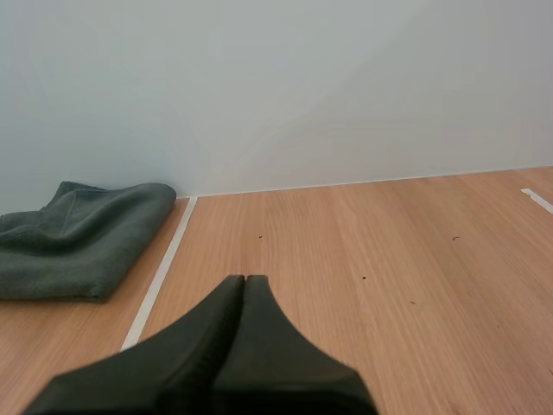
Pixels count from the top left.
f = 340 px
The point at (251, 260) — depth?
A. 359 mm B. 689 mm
A. 359 mm
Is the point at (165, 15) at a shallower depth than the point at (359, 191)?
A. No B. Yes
B. Yes
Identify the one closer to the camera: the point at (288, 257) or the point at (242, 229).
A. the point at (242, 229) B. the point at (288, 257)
B. the point at (288, 257)
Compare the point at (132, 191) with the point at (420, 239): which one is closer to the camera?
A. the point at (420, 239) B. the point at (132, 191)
A. the point at (420, 239)
